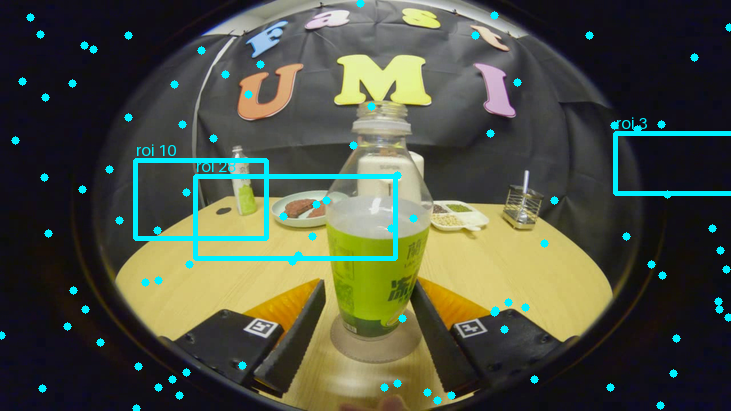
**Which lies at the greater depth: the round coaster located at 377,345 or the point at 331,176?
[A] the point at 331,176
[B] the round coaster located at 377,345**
[A] the point at 331,176

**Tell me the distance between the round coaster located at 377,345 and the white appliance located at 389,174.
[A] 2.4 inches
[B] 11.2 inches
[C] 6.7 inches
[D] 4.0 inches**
[C] 6.7 inches

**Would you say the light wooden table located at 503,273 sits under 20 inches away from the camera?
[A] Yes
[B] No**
[A] Yes

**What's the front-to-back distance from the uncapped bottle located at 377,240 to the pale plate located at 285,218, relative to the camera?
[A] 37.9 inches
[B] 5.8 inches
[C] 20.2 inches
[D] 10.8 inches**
[D] 10.8 inches

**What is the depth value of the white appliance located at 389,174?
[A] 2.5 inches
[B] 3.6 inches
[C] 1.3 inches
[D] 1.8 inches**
[B] 3.6 inches

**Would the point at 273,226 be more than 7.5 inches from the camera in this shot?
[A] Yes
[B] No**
[A] Yes

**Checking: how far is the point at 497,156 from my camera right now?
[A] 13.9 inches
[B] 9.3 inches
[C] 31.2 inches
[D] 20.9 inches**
[D] 20.9 inches

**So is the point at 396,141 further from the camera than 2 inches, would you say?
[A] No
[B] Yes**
[B] Yes

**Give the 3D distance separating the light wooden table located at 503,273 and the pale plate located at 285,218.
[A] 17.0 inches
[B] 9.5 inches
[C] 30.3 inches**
[A] 17.0 inches

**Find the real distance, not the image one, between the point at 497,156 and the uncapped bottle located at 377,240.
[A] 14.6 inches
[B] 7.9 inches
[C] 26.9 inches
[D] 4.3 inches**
[C] 26.9 inches

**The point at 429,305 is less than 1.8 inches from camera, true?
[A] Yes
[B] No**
[B] No

